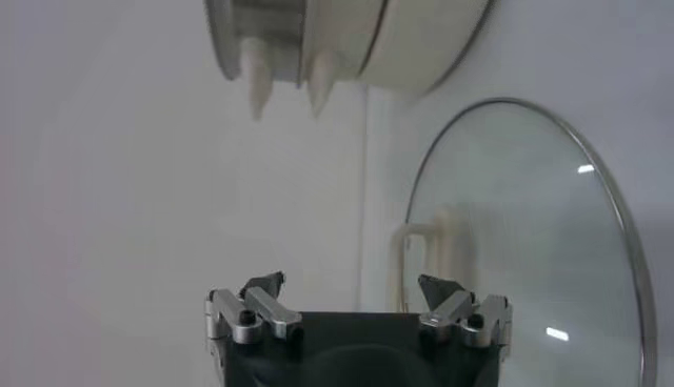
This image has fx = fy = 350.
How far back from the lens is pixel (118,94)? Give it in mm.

584 mm

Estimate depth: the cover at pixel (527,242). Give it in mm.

222 mm

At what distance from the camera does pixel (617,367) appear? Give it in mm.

166 mm

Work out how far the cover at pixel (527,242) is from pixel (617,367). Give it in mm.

78 mm

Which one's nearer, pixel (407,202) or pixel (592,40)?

Pixel (592,40)

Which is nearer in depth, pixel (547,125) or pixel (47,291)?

Pixel (547,125)

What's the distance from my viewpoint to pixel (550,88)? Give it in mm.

204 mm

